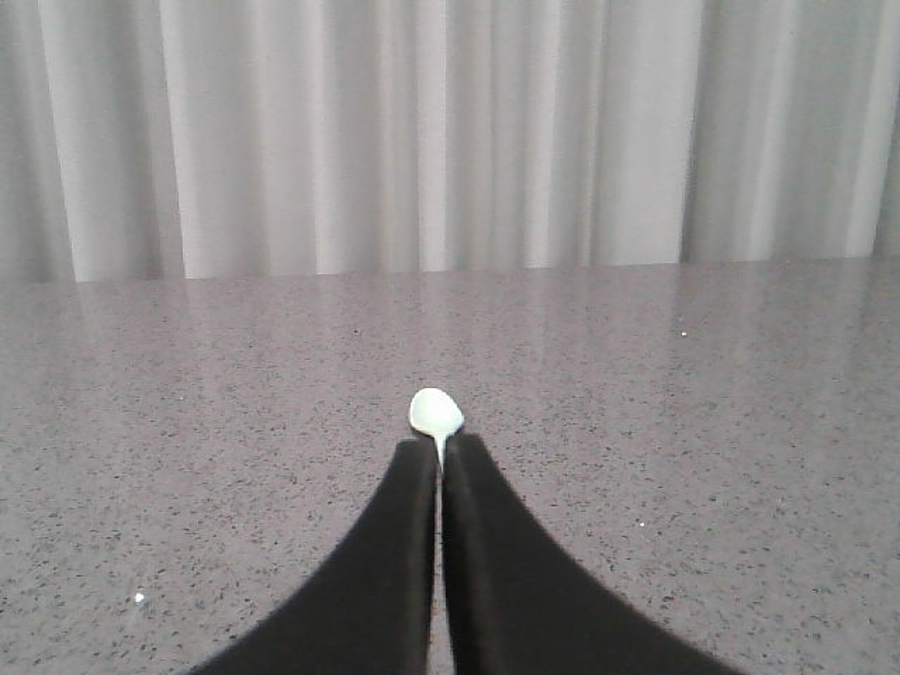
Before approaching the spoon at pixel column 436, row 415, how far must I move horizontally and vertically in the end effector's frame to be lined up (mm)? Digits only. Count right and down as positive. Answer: (5, 143)
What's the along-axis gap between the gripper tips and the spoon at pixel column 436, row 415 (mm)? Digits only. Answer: 263
